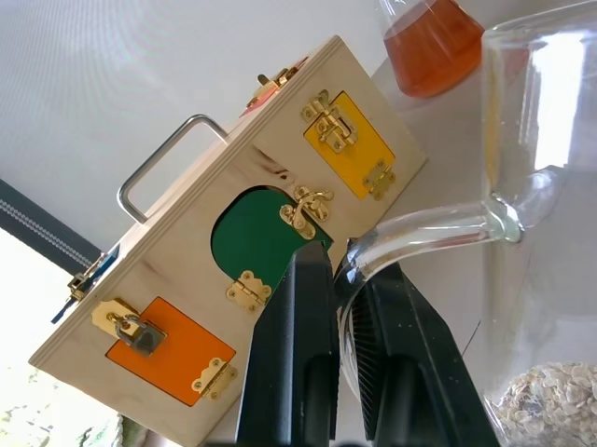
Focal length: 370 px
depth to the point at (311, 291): 70mm
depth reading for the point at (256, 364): 61mm
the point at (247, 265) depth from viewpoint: 256mm
